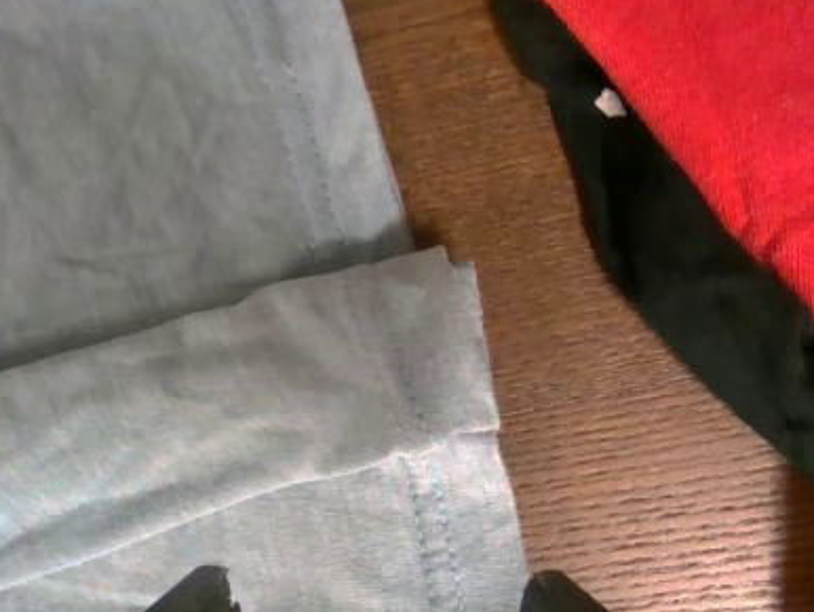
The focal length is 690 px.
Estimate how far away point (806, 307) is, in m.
0.13
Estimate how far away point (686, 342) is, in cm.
13.7
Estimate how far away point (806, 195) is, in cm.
12.1
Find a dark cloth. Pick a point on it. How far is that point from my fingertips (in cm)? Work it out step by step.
Where the fingertips would meet: at (374, 604), depth ≈ 9.5 cm
Dark cloth: at (734, 323), depth ≈ 13.0 cm
Forward = object depth − fingertip depth = 13.0 − 9.5 = 3.5 cm
Right of the fingertips ≈ 6.9 cm
Down from the fingertips ≈ -4.0 cm
Distance = √(forward² + right² + down²) = √(3.5² + 6.9² + (-4.0)²) = 8.7 cm
